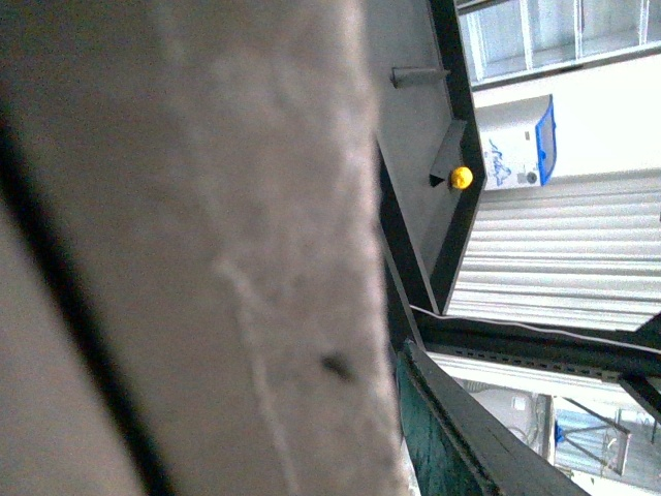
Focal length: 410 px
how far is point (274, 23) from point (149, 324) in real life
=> It comes to 4.9 centimeters.
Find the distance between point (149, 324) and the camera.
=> It's 6.2 centimeters away.
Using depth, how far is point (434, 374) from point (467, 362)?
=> Best guess: 93.3 centimeters.
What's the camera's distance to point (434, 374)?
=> 8.7 centimeters or so.
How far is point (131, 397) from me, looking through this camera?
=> It's about 6.5 centimeters away.
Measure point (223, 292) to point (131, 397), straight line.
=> 2.3 centimeters
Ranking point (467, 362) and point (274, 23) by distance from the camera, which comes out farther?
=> Looks like point (467, 362).
